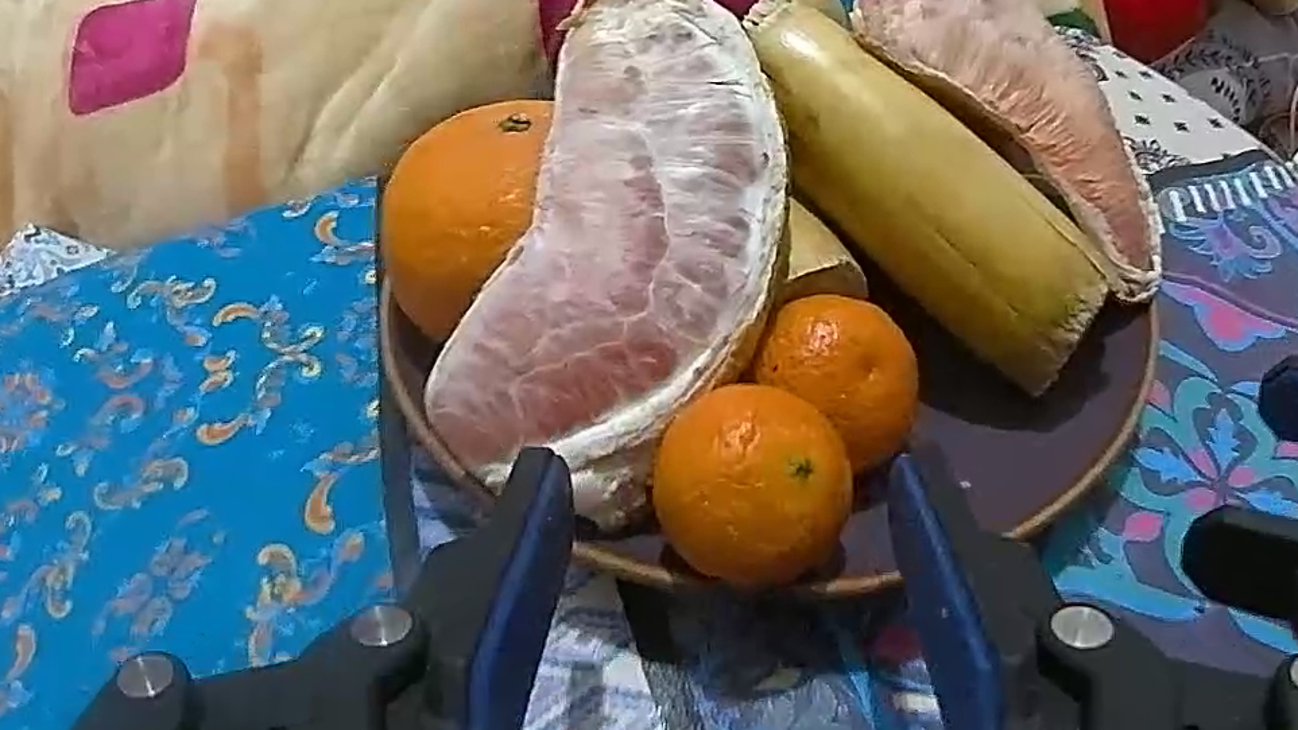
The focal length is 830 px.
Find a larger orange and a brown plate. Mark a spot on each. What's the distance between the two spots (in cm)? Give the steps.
Larger orange: pixel (458, 195), depth ≈ 16.3 cm
Brown plate: pixel (1019, 457), depth ≈ 16.6 cm
Gap in the image plane ≈ 12.9 cm
Depth gap = 16.6 - 16.3 = 0.3 cm
Straight-line distance = √(gap in the image plane² + depth gap²) = √(12.9² + 0.3²) = 12.9 cm
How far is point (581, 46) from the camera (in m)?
0.165
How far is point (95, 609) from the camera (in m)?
0.138
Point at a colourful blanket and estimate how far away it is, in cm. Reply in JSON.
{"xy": [210, 19], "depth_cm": 40.5}
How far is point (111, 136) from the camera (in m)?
0.375
